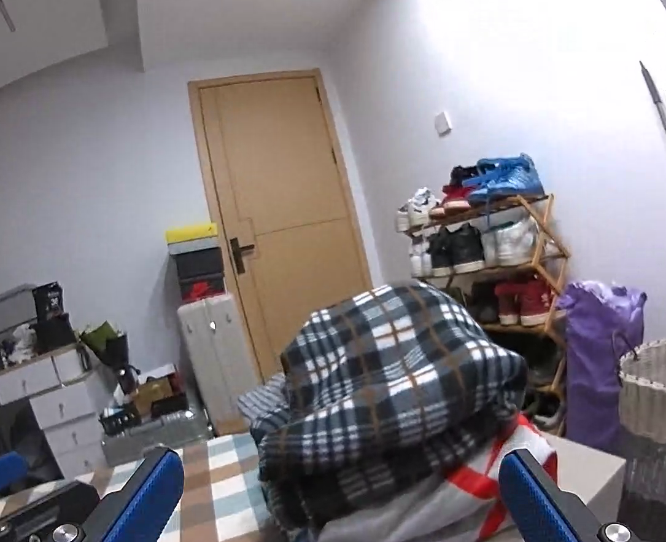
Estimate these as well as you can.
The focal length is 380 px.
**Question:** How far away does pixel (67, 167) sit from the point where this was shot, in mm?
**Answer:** Maybe 1783 mm.

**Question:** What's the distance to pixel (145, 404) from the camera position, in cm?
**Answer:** The depth is 138.7 cm.

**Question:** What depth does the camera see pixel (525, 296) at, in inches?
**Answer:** That's 41.9 in.

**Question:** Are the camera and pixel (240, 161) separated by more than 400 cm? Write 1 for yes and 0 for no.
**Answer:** 0

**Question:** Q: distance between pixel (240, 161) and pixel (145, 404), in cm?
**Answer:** About 145.7 cm, straight-line.

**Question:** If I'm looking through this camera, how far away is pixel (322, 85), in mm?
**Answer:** It's about 2381 mm away.

